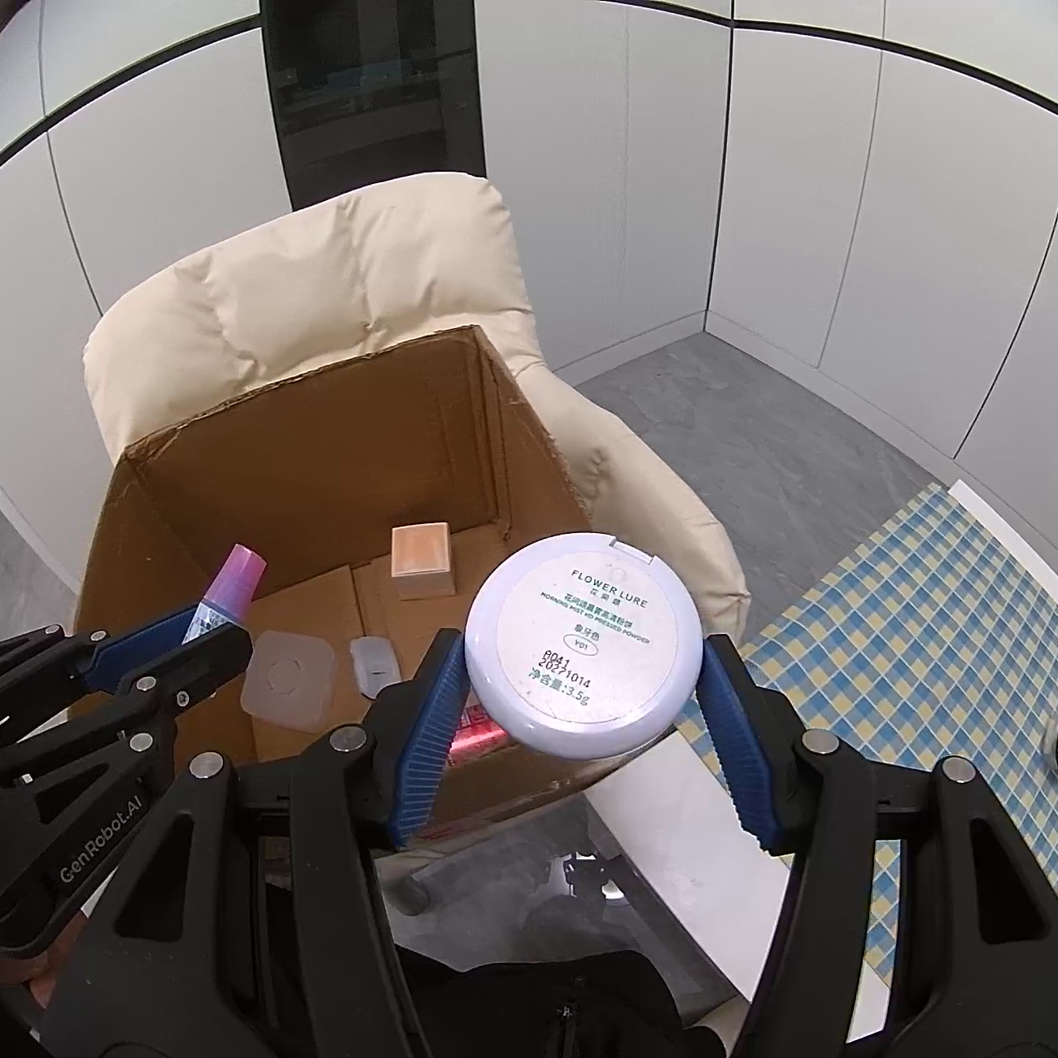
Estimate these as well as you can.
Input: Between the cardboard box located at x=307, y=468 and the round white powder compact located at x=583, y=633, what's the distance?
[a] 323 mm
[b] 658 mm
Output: a
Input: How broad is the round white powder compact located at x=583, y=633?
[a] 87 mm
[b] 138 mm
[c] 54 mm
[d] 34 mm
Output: c
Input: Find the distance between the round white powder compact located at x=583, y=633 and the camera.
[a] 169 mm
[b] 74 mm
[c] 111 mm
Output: c
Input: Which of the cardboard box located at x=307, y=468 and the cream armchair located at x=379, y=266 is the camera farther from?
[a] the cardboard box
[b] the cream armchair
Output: b
